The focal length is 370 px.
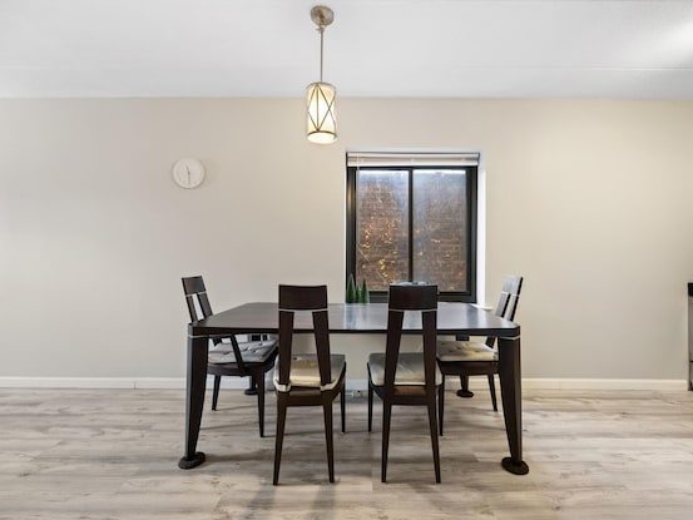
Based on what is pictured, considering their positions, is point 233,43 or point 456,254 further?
point 456,254

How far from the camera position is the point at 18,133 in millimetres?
3308

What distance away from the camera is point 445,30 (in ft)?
7.38

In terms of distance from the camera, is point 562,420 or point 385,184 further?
point 385,184

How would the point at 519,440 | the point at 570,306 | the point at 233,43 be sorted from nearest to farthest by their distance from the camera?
the point at 519,440, the point at 233,43, the point at 570,306

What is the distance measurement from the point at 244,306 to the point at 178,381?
1.08m

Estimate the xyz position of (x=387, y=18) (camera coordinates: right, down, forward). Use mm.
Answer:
(248, -1429, 2155)

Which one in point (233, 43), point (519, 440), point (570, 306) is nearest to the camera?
point (519, 440)

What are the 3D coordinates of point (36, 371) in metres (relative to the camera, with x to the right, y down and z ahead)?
(-2.66, 0.96, 3.30)

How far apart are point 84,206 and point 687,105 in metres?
5.27

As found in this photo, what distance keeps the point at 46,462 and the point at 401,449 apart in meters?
1.96

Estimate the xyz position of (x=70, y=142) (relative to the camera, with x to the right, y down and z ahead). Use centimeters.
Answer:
(-239, -103, 330)

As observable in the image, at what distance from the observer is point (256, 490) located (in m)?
1.82

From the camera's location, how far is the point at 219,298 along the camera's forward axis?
324 cm

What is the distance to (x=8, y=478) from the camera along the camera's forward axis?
196 centimetres

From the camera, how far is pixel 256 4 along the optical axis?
208 centimetres

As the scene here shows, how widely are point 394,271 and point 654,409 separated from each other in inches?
88.7

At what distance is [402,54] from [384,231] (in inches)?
58.6

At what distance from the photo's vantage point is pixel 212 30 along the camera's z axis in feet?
7.61

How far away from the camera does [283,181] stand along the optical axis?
3.21 m

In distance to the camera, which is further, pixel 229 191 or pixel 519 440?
pixel 229 191

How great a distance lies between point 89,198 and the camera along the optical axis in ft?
10.8

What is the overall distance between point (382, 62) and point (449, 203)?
1413mm
